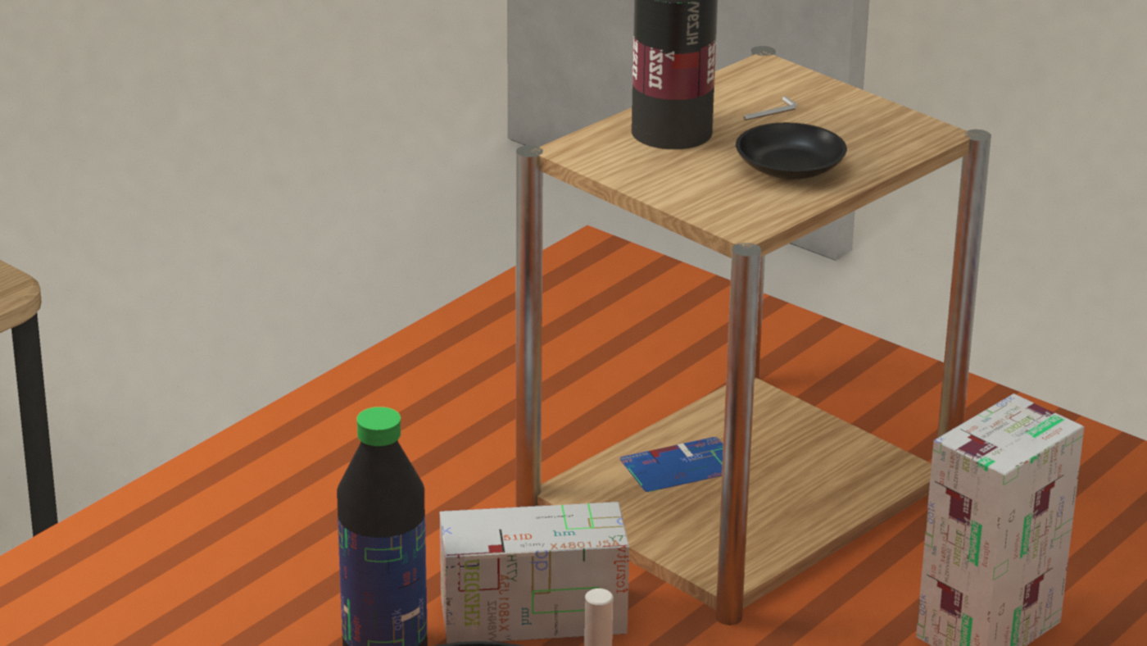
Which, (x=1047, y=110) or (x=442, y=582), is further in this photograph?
(x=1047, y=110)

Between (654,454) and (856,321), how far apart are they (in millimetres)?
1539

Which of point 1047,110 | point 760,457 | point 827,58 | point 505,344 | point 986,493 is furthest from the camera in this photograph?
point 1047,110

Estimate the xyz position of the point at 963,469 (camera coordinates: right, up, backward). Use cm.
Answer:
(27.0, -10.1, -189.2)

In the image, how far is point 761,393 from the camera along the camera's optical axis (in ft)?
7.42

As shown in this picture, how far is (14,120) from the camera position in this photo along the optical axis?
13.756 feet

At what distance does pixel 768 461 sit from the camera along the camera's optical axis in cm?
216.8

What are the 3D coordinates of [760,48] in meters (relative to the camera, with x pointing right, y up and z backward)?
(0.147, 0.215, -2.146)

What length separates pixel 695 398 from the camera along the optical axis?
2.27 m

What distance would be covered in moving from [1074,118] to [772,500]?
225.5 centimetres

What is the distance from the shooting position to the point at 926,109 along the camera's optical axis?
167.79 inches

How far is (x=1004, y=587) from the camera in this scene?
1.92 meters

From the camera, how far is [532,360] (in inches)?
81.06

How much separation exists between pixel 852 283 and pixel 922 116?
173.5 cm

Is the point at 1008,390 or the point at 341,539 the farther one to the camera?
the point at 1008,390

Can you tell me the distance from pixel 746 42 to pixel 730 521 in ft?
6.23

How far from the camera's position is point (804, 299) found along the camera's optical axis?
3728 millimetres
